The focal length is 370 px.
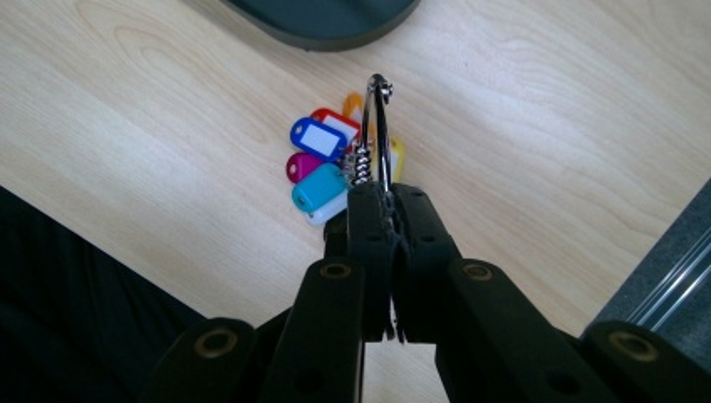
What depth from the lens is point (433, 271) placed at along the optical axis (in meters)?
0.080

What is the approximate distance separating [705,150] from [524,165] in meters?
0.131

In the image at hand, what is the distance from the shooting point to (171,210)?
0.861 feet

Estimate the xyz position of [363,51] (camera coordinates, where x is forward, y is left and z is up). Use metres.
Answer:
(0.249, -0.006, 0.102)

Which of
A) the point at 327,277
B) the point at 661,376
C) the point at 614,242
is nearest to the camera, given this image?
the point at 661,376

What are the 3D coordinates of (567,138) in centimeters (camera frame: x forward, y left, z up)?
(25.8, -15.2, 4.5)

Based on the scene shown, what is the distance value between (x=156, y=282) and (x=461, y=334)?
0.875 ft

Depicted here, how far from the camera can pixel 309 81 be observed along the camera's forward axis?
25.1 centimetres

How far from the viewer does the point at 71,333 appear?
293 mm

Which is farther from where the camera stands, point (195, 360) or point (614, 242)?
point (614, 242)

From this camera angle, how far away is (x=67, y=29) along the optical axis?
24.5 centimetres

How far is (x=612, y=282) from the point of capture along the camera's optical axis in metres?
0.274

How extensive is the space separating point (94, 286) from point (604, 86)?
0.431 m

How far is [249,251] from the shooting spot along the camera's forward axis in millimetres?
267

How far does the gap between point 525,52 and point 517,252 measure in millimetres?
142

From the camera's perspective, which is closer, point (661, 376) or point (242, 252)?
point (661, 376)

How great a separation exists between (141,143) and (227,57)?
0.086m

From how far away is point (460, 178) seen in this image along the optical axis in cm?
26.1

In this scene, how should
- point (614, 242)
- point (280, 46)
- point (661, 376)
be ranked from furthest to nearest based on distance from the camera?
point (614, 242) > point (280, 46) > point (661, 376)

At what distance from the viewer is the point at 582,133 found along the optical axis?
10.16 inches

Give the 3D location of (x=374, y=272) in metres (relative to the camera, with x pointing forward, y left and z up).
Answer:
(0.080, -0.004, -0.016)
